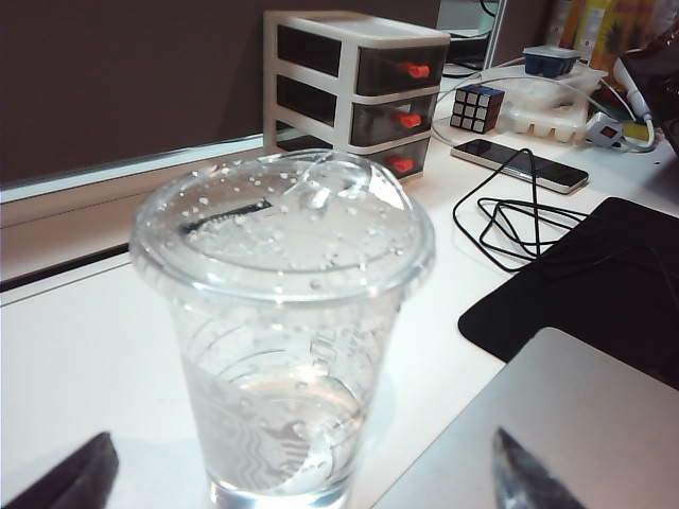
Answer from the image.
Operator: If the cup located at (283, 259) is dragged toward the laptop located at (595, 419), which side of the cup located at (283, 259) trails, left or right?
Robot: left
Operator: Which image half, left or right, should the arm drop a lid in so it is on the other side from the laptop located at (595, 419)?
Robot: left
